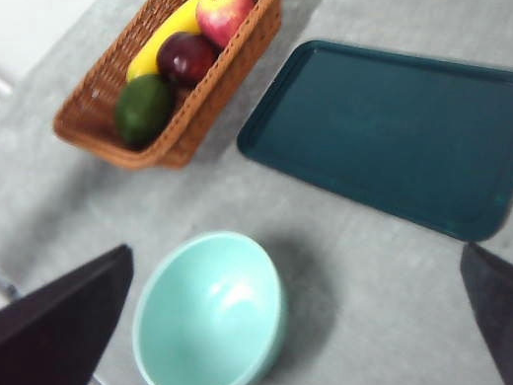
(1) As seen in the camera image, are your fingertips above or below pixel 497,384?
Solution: Above
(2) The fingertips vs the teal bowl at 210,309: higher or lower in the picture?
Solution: Higher
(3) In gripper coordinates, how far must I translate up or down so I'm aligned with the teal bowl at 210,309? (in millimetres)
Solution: 192 millimetres down
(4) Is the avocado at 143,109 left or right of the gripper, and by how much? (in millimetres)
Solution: 168 millimetres left
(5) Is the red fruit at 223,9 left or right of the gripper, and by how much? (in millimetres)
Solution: 81 millimetres left
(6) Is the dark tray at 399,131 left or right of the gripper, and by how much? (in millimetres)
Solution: 93 millimetres right
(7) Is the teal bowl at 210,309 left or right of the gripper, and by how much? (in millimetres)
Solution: 74 millimetres left
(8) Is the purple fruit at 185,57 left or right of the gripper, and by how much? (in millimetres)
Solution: 122 millimetres left
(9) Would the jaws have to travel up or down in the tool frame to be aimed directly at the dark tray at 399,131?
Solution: Down
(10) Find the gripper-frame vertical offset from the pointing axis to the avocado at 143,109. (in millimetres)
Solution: 62 millimetres down
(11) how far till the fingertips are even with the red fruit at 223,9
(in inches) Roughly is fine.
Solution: Around 16 inches
